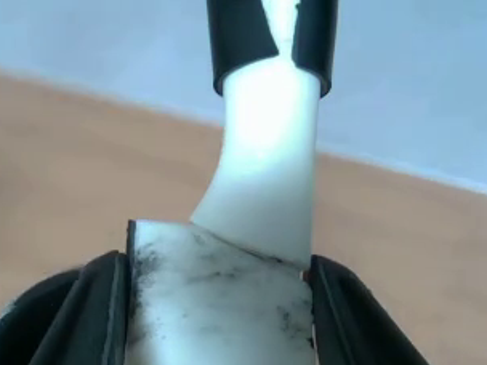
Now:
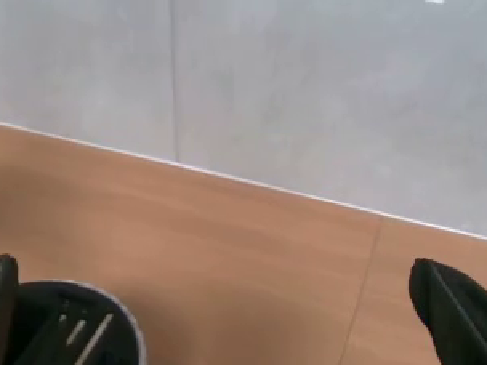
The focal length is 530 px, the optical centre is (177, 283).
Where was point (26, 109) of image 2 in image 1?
[84, 65]
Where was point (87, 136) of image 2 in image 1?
[148, 96]
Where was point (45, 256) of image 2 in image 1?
[104, 227]
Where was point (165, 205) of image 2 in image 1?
hidden
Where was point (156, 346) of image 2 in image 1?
hidden
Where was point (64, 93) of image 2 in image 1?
[126, 48]
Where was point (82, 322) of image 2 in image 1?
hidden
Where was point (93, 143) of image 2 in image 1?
[155, 103]
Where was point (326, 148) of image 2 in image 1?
[421, 112]
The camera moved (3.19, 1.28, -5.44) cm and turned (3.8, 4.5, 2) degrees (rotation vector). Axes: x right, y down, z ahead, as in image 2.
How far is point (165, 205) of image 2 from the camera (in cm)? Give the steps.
In image 1: hidden, so can't triangulate
Estimated depth ≈ 74.7 cm
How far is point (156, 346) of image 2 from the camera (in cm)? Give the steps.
In image 1: hidden, so can't triangulate
Estimated depth ≈ 57.5 cm
